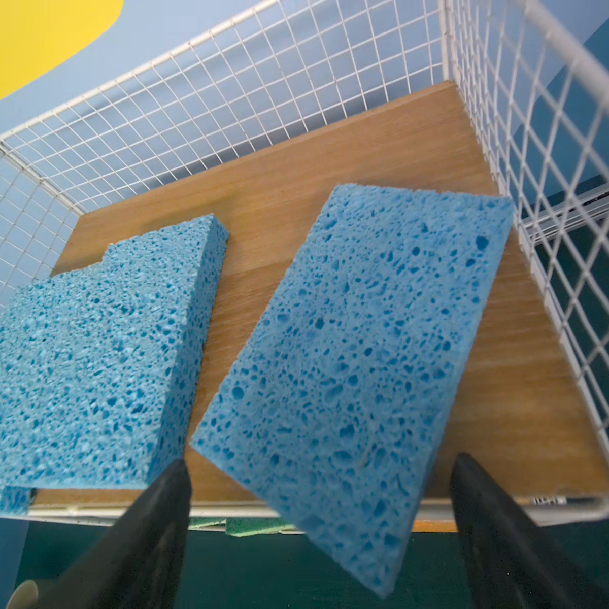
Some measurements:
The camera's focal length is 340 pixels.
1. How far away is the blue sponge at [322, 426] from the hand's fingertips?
0.6 inches
